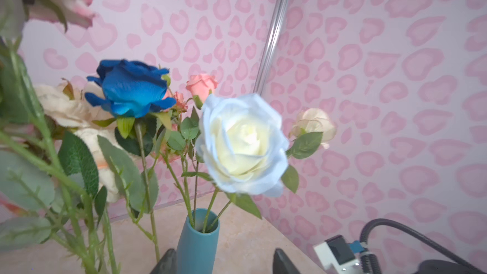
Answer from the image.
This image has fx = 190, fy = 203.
Q1. Which way should the end effector shift to line up with the vase, left or right?
Options: right | left
A1. left

Q2. What's the distance from my viewpoint to the vase?
Options: 16.7 cm | 35.3 cm
A2. 35.3 cm

Q3. What's the hand-relative offset to the tall stem at pixel (137, 123)?
Options: right: 7.5 cm, up: 3.5 cm, forward: 9.9 cm | left: 7.5 cm, down: 3.5 cm, forward: 9.9 cm | right: 7.5 cm, down: 3.5 cm, forward: 9.9 cm | left: 7.5 cm, up: 3.5 cm, forward: 9.9 cm
A3. left: 7.5 cm, up: 3.5 cm, forward: 9.9 cm

Q4. What distance along the pointing axis separates the jaws from the dark blue bloom?
Options: 16.8 cm | 9.3 cm
A4. 9.3 cm

Q5. Is the dark blue bloom located on the left relative to the gripper in this image?
Options: Yes | No
A5. Yes

Q6. Point the gripper at the dark blue bloom: going by the camera picture, up or down?
Options: up | down
A6. up

